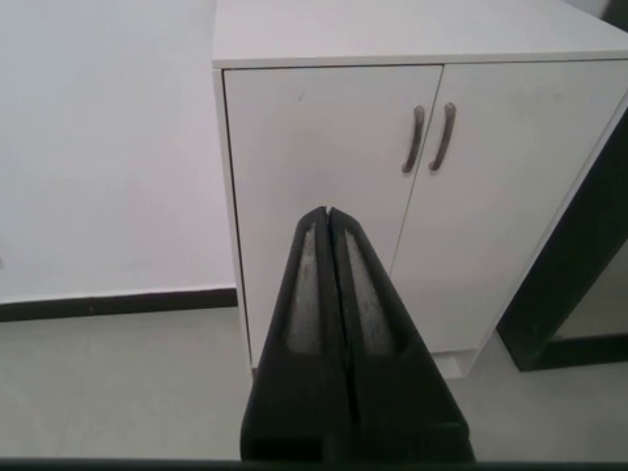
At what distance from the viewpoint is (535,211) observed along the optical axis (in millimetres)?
711

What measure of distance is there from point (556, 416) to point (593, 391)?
0.138 meters

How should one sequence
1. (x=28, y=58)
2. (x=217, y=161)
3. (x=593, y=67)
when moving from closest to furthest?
(x=593, y=67) < (x=28, y=58) < (x=217, y=161)

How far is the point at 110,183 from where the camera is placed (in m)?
0.889

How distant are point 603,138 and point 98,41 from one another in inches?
31.38

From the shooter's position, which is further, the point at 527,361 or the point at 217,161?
the point at 527,361

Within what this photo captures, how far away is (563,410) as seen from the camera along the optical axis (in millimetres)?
1088

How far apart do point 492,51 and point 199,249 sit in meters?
0.773

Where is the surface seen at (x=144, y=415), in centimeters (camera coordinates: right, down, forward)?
(-39.9, 42.4, 98.6)

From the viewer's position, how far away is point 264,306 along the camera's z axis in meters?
0.760

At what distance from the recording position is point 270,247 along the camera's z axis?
66.0cm

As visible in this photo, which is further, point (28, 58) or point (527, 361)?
point (527, 361)

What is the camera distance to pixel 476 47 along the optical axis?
0.520 metres

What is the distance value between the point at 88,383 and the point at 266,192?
783 millimetres

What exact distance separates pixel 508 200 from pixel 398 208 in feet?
0.583

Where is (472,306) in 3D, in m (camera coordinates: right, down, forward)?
(0.320, 0.144, 0.882)

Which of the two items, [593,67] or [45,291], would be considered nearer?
[593,67]

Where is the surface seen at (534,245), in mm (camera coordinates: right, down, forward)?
(385, 17, 770)

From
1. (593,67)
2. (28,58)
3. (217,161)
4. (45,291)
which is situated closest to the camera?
(593,67)

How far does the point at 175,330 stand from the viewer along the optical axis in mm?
1139

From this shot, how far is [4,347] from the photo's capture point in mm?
1075

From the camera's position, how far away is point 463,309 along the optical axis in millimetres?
886

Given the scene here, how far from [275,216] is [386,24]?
0.292 metres
